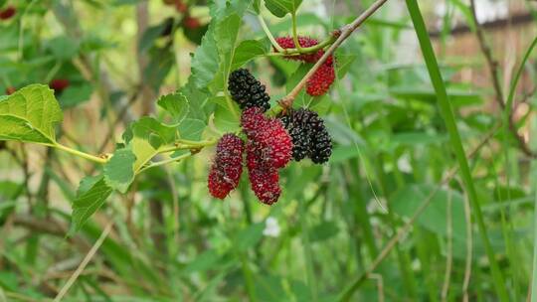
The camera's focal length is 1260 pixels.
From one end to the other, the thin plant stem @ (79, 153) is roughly 2.3 cm.
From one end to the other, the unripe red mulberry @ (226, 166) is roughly 2.4 cm.
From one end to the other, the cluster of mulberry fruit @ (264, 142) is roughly 6.5 cm.
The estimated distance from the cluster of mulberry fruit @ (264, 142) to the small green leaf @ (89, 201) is 7.0 cm.
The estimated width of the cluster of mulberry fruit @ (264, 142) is 4.5 cm.
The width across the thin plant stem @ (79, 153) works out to 0.2 cm.
